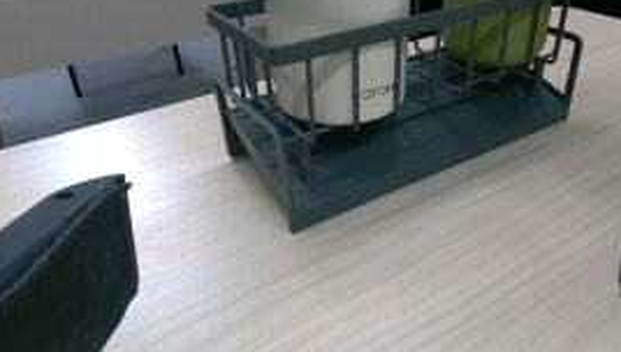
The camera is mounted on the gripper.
**Question:** Is pixel (181,216) nearer the camera than the rack rail seen at (392,31), or is it the reverse?
**Answer:** The rack rail seen at (392,31)

**Question:** What depth would a depth sensor at the camera report for pixel (216,309), in cm? A rough figure will do.
**Answer:** Approximately 24 cm

**Question:** nearer the camera? pixel (267,339) or pixel (17,167)
**Answer:** Pixel (267,339)

**Question:** Check whether the distance from the camera to pixel (497,200) exceeds 50 cm. True or false?
**Answer:** False

**Question:** Tell me which of pixel (378,346) and pixel (216,15) is more distant from the lens.
**Answer:** Pixel (216,15)

